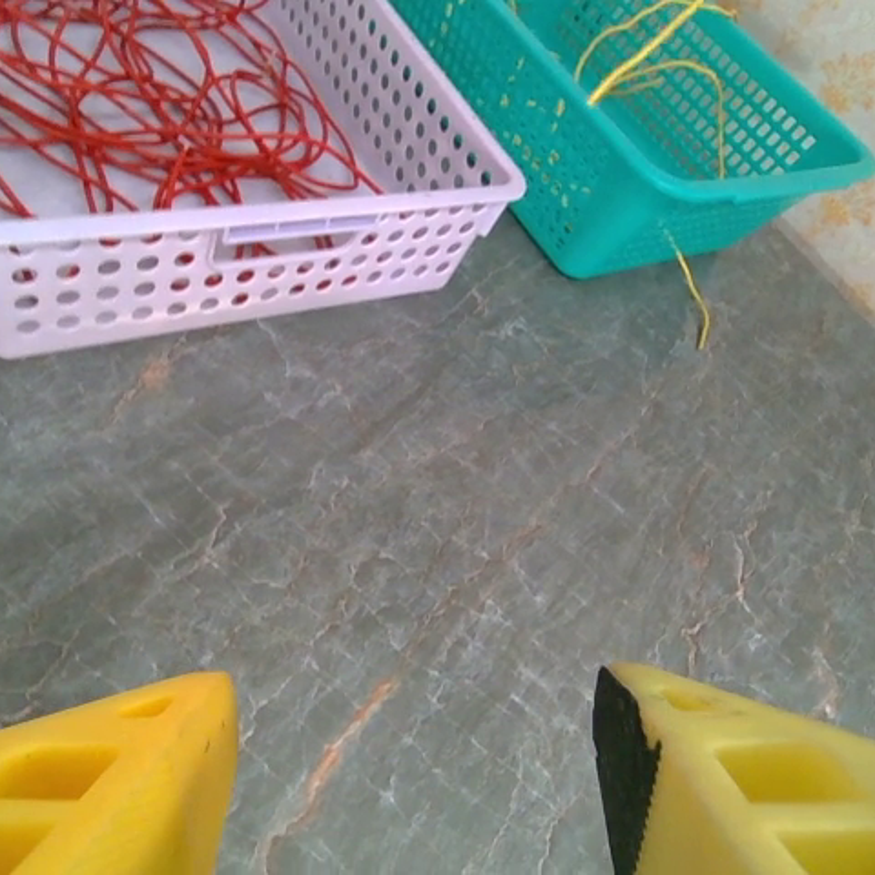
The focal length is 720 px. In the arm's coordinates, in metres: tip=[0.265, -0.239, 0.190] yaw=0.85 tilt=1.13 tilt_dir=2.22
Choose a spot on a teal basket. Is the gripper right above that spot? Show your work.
Teal basket: pixel (627, 186)
Spot straight below the gripper: (204, 859)
Offset right in the picture: about 0.158 m
Offset up in the picture: about 0.307 m
Picture right, in the arm's axes = (cos(yaw), sin(yaw)) = (cos(0.85), sin(0.85)) = (0.660, 0.751)
Picture up, in the arm's axes = (-sin(yaw), cos(yaw)) = (-0.751, 0.660)
Move = offset right * picture right + offset up * picture up = 0.158 * (0.660, 0.751) + 0.307 * (-0.751, 0.660) = (-0.126, 0.321) m
New position = tip + move = (0.265, -0.239) + (-0.126, 0.321) = (0.139, 0.082) m
Length of the move = sqrt((-0.126)^2 + 0.321^2) = 0.345 m
Lined up (within 0.02 m)? 0.345 >= 0.02, so no
